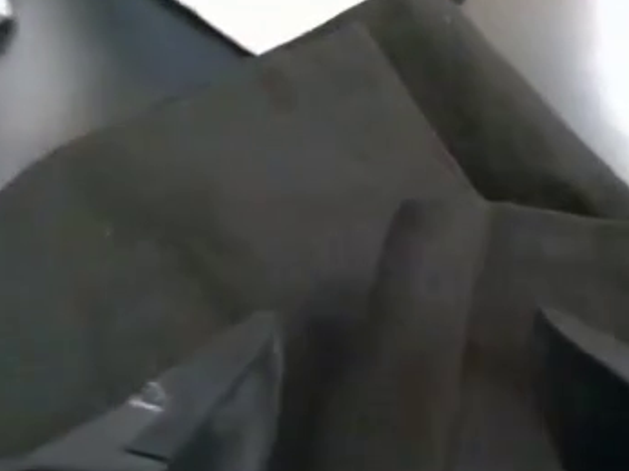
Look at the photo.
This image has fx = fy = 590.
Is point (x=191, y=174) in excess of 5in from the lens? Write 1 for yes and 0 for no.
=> 1
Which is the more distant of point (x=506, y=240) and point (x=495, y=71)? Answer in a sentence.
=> Point (x=495, y=71) sits farther back.
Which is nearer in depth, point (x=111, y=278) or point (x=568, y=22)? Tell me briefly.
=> Point (x=111, y=278), I think.
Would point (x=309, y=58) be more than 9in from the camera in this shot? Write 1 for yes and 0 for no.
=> 0
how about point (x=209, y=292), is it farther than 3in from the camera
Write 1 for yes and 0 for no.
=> 1
